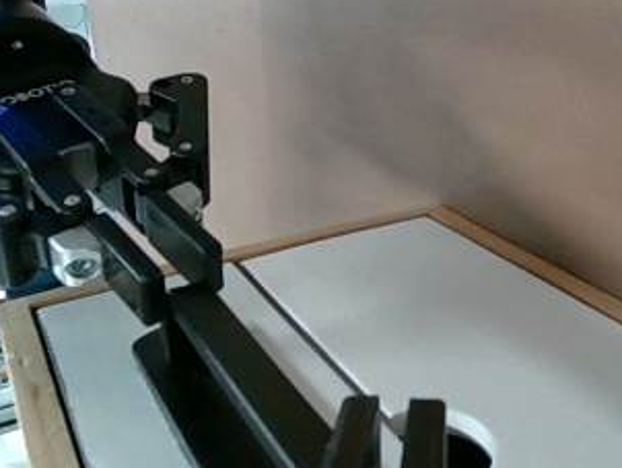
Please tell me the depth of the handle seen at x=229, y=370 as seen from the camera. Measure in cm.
21.9 centimetres
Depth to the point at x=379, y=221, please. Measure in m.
0.378 metres
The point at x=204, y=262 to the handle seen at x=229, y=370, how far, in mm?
45 millimetres
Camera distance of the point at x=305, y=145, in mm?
552 millimetres
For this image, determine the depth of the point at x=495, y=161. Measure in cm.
34.7 centimetres
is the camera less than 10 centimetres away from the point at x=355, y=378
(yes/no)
no
